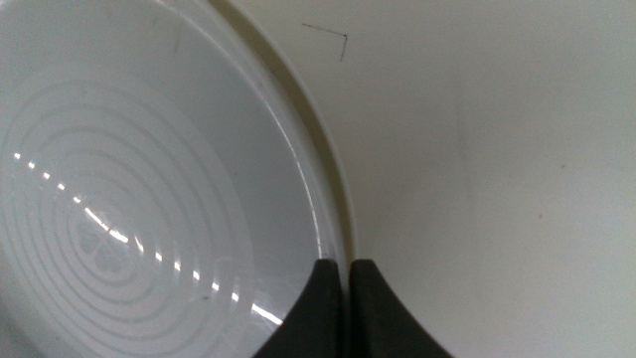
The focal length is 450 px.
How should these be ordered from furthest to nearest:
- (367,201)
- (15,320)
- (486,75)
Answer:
1. (15,320)
2. (367,201)
3. (486,75)

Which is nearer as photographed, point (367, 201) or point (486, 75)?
point (486, 75)

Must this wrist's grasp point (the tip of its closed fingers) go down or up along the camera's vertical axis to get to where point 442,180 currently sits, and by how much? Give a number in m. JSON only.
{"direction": "up", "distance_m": 0.031}

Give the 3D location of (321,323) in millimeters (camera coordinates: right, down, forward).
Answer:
(1, 27, 85)

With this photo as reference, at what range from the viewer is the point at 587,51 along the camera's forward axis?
0.386 ft

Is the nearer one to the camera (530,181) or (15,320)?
(530,181)

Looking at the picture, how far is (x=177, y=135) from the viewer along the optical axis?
0.137 meters

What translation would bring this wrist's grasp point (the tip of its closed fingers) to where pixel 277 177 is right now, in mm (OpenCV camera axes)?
(-19, -32, 15)

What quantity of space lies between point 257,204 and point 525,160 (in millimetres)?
79

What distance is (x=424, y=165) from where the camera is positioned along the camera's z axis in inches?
5.41

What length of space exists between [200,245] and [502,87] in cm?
10.2

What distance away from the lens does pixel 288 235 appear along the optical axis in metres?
0.136

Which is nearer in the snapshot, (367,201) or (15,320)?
(367,201)

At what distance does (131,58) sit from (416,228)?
102 mm

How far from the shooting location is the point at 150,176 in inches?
5.62

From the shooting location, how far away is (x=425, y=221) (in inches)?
5.61

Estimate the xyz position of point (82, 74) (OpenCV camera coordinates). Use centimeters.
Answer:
(-7.3, -3.2, 14.1)

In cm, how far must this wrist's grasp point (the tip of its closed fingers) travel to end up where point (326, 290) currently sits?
2.2

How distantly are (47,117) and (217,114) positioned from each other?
0.060m

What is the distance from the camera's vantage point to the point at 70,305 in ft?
0.541

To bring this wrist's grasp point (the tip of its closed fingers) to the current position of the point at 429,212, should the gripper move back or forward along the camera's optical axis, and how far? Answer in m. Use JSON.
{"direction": "forward", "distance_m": 0.023}

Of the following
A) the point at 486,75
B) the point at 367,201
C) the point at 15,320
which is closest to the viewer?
the point at 486,75

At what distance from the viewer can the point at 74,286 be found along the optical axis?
6.36 inches

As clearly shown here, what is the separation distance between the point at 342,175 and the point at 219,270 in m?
0.050

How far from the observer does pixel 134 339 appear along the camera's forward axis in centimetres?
16.1

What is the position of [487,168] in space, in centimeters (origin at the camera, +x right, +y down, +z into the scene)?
(5.0, -0.3, 13.3)

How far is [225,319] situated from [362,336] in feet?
0.232
